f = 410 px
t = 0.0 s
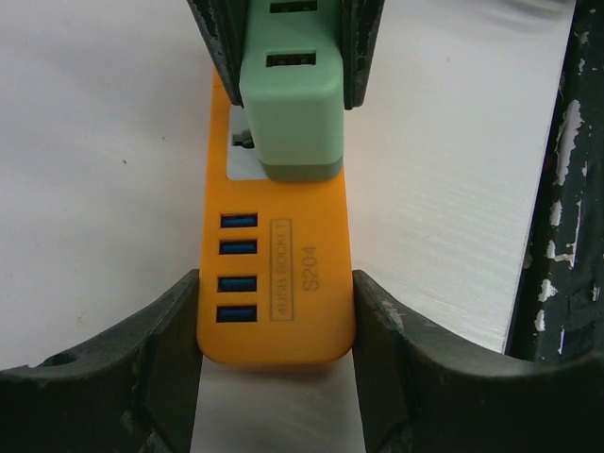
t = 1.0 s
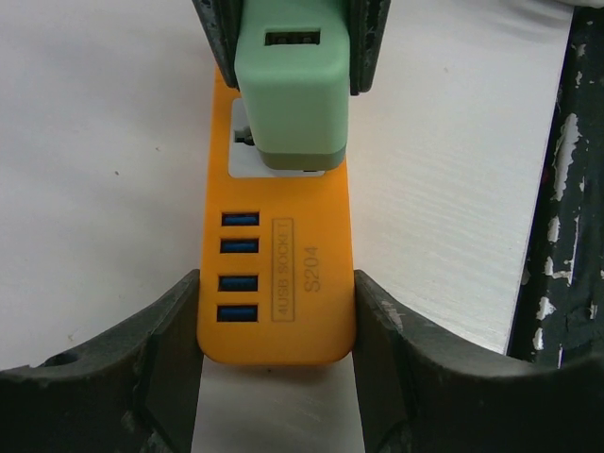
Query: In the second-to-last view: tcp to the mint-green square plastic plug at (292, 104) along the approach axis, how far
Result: 0.7 centimetres
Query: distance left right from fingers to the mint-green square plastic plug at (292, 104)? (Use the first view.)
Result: Right: 0.4 centimetres
